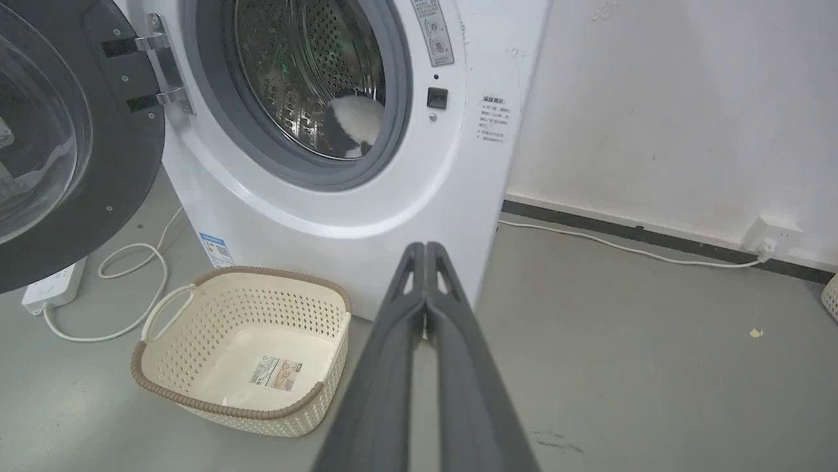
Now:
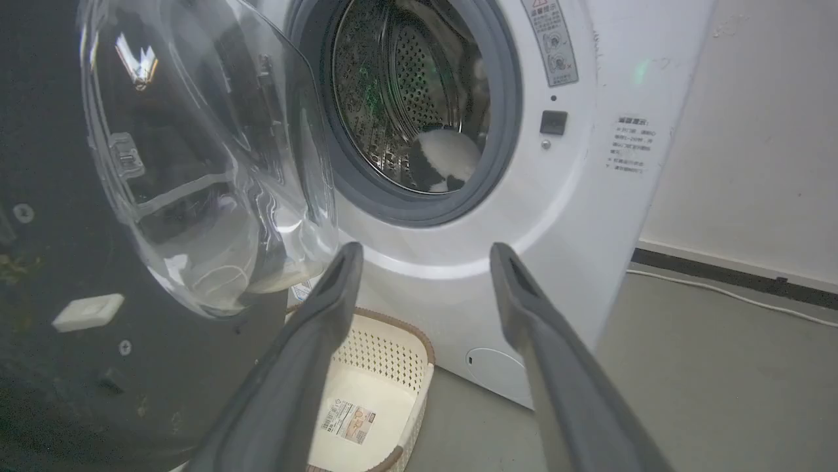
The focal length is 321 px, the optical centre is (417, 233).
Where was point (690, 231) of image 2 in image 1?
[574, 190]
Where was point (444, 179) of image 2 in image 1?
[358, 145]
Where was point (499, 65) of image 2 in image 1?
[389, 44]
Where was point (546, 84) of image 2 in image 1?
[430, 64]
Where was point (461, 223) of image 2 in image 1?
[369, 187]
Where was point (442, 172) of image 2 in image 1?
[356, 138]
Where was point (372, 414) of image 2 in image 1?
[298, 365]
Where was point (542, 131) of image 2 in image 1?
[429, 105]
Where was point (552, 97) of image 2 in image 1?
[435, 76]
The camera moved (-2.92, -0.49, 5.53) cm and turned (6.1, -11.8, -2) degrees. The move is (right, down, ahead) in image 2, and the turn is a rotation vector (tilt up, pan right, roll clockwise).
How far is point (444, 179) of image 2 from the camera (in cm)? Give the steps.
Same point in image 1: (358, 145)
Lens distortion: small
With the camera's turn undone = (358, 145) rotated by (-6.1, 11.8, 2) degrees = (428, 181)
Shift in x = 428 − 444 = -16 px
Pixels from centre = 428 − 417 = 11 px
Depth = (focal length × move right − pixels from centre × move ahead) / shift = (321 × (-2.92) − 11 × 5.53) / (-16) = (-937.32 − 60.83) / (-16) = -998.15 / (-16) = 62.4 cm
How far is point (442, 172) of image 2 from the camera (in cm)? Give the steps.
Same point in image 1: (356, 138)
Lens distortion: small
With the camera's turn undone = (356, 138) rotated by (-6.1, 11.8, 2) degrees = (426, 175)
Shift in x = 426 − 442 = -16 px
Pixels from centre = 426 − 417 = 9 px
Depth = (focal length × move right − pixels from centre × move ahead) / shift = (321 × (-2.92) − 9 × 5.53) / (-16) = (-937.32 − 49.77) / (-16) = -987.09 / (-16) = 61.7 cm
